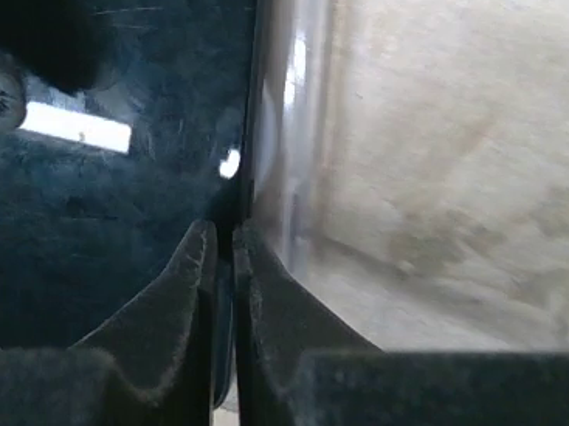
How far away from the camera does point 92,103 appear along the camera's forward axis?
0.152 m

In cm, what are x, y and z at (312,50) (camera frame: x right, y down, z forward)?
(0.6, -3.4, 13.9)

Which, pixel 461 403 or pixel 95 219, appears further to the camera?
pixel 95 219

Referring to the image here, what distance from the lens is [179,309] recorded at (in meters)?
0.094

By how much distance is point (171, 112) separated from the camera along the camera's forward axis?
14.6 cm

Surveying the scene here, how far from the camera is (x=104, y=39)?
0.144m

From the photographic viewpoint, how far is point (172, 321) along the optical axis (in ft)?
0.293

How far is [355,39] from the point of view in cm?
13.5

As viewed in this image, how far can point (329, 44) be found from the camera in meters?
0.137

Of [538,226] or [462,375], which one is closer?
[462,375]

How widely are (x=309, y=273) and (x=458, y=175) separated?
1.75 inches

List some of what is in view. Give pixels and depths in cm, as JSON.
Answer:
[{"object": "case", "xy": [313, 14], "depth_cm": 13.6}]

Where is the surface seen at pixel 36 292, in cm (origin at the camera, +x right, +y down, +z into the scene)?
(-6.9, 2.2, 18.5)

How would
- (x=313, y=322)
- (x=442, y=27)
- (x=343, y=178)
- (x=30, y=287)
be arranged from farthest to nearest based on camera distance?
1. (x=30, y=287)
2. (x=343, y=178)
3. (x=442, y=27)
4. (x=313, y=322)

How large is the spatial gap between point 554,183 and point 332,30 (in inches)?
2.05

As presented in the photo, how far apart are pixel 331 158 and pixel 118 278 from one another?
64mm

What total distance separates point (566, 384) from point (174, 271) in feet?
0.263

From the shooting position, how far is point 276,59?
0.143 metres
